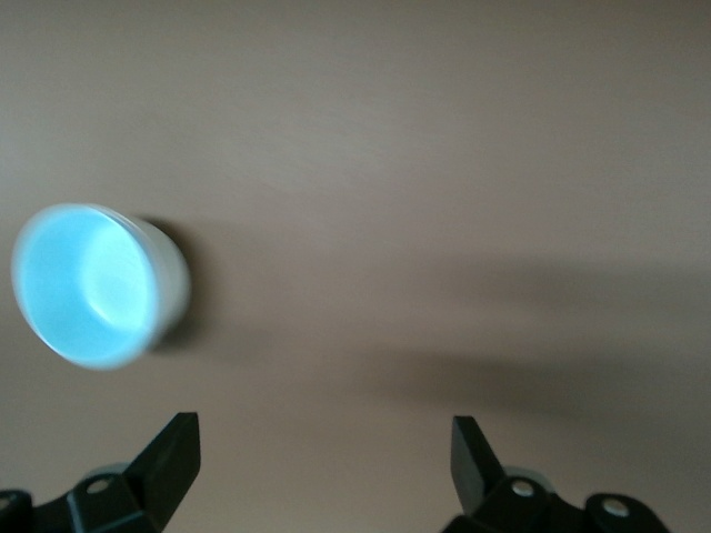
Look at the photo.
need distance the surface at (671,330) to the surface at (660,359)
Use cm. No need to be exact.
2 centimeters
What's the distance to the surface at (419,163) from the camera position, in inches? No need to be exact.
12 inches
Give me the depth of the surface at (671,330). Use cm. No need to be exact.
29 centimeters
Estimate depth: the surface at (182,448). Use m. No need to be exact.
0.13 meters
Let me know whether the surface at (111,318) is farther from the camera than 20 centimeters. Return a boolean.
true
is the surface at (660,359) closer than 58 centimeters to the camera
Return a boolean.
true
